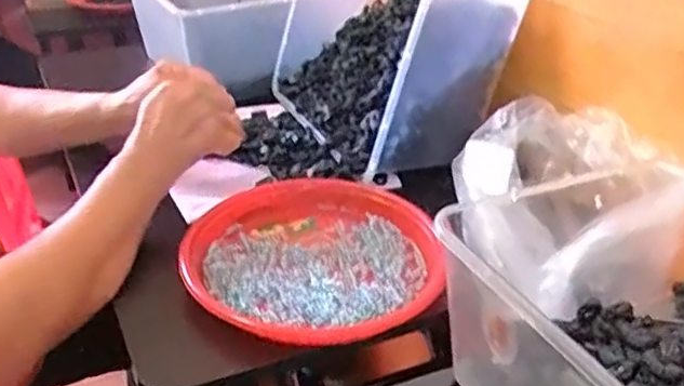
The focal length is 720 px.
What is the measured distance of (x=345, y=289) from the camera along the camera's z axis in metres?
0.636

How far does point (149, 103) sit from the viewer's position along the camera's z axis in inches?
29.15

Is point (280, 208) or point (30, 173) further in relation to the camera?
point (30, 173)

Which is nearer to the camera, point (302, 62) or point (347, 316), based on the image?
point (347, 316)

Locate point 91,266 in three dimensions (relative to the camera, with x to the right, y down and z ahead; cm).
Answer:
(-21.5, 6.3, 60.4)

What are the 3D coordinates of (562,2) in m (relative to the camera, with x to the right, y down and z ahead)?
(0.238, -0.206, 0.787)

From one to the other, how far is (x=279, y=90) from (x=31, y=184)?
67.71 inches

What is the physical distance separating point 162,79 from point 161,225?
0.519 ft

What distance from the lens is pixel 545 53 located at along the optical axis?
83.9 centimetres

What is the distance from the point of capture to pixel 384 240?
27.75 inches

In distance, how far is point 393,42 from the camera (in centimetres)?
91.8

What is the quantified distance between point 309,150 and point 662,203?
400mm

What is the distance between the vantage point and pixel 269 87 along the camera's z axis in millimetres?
1003

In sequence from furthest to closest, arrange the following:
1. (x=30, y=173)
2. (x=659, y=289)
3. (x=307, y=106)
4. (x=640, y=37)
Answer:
(x=30, y=173) → (x=307, y=106) → (x=640, y=37) → (x=659, y=289)

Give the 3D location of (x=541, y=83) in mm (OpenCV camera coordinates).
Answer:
(237, -129, 859)

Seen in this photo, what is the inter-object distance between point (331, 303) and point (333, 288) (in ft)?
0.072

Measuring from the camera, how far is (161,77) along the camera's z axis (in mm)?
778

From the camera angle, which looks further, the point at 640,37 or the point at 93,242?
the point at 640,37

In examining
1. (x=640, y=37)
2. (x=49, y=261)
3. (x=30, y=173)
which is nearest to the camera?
(x=49, y=261)

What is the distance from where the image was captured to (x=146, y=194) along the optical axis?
0.656m

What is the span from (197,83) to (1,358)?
1.060 feet

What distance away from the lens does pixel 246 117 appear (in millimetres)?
976

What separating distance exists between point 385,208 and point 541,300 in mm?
221
